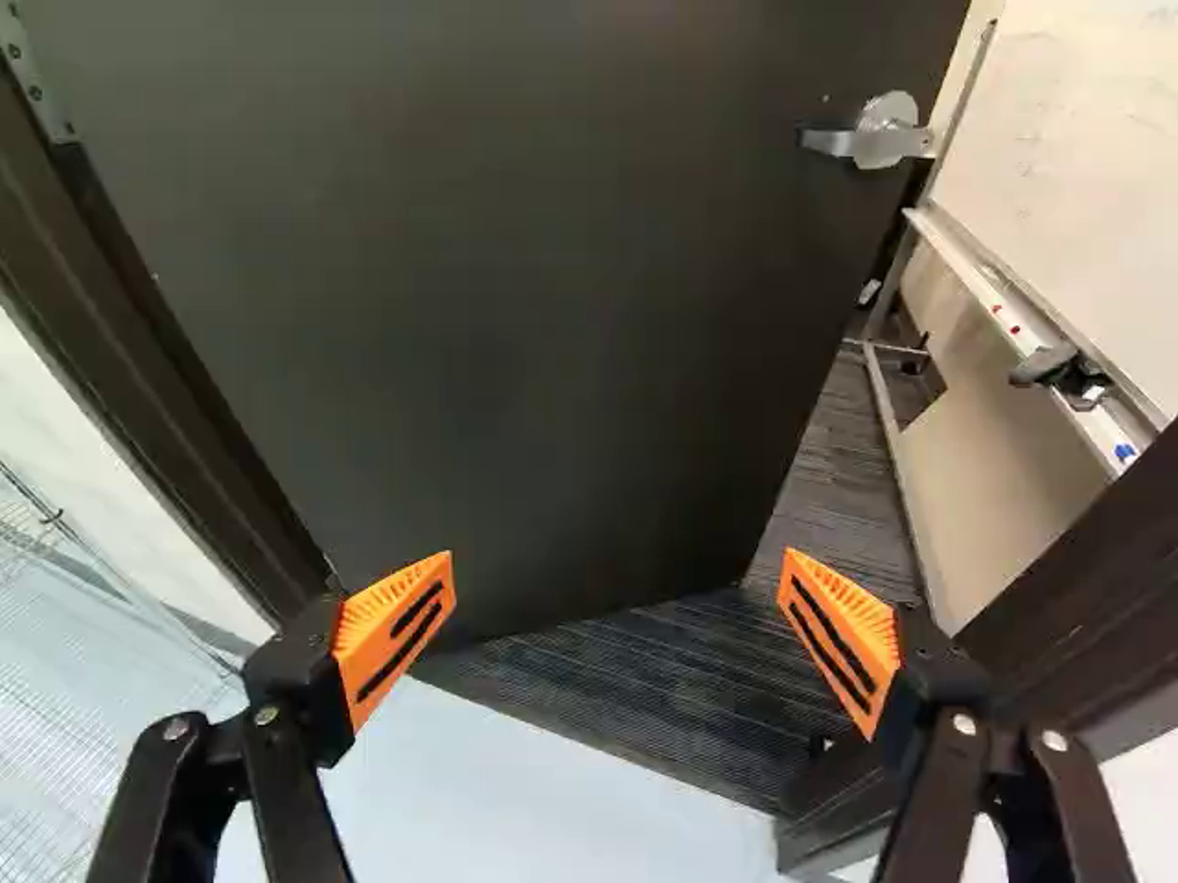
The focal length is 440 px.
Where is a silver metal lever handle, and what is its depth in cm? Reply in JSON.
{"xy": [884, 137], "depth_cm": 47.2}
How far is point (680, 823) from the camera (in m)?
0.813
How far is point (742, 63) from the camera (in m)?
0.433
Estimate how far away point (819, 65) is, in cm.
44.8
